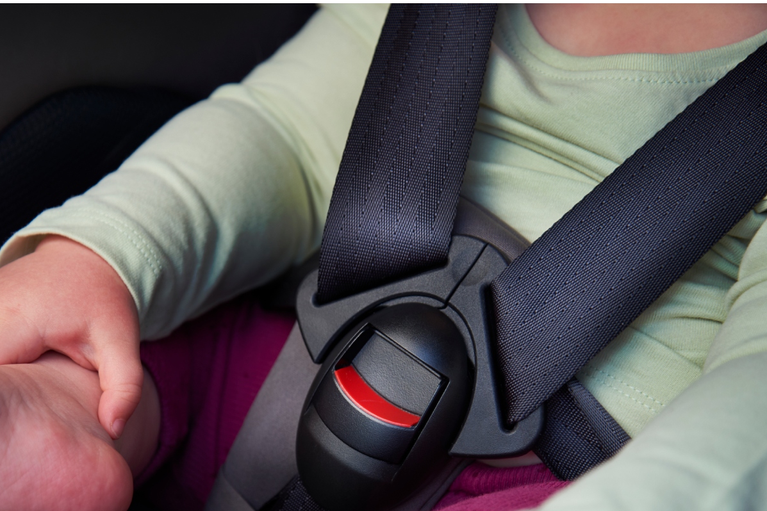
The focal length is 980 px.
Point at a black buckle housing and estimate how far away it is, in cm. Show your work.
Pixel: (402, 384)
Opposite edges: (332, 510), (480, 242)
Size in the image = sqrt((480 - 332)**2 + (510 - 242)**2) = 306 px
Real size ~ 10.1 cm
Distance = focal length * real size / size in the image = 980 * 10.1 / 306 = 32.3 cm
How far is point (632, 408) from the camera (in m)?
0.318
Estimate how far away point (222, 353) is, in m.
0.409
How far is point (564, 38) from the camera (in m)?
0.357
